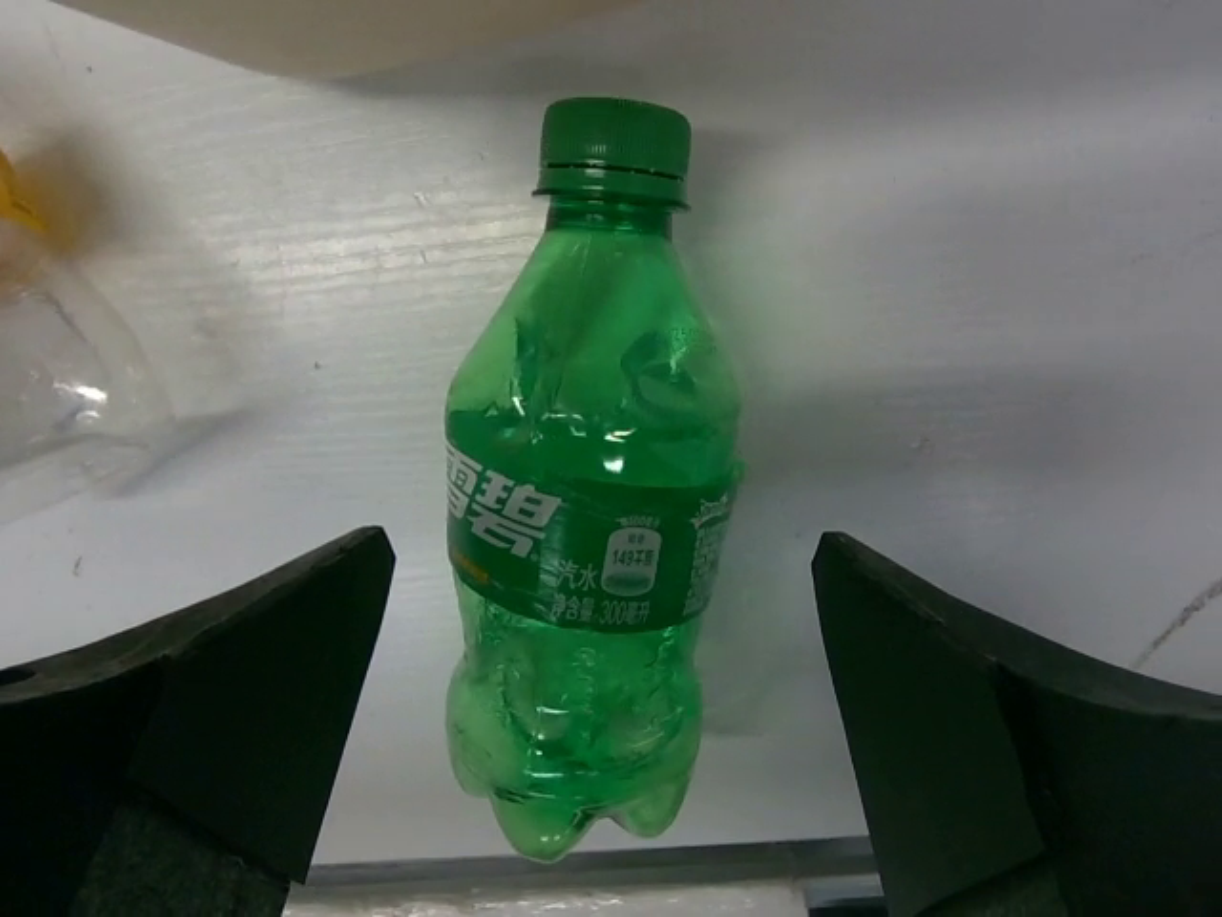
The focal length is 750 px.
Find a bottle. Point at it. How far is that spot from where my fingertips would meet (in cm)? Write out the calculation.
Where the fingertips would meet: pixel (598, 549), depth ~ 14.9 cm
Bottle: pixel (592, 409), depth ~ 13.3 cm
Ahead = object depth - fingertip depth = 13.3 - 14.9 = -1.6 cm
Right of the fingertips ~ 0.0 cm
Down from the fingertips ~ -2.7 cm
Distance = sqrt(ahead**2 + right**2 + down**2) = sqrt((-1.6)**2 + 0.0**2 + (-2.7)**2) = 3.1 cm
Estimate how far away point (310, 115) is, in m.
0.182
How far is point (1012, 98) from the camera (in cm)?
17.1
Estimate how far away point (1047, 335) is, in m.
0.182
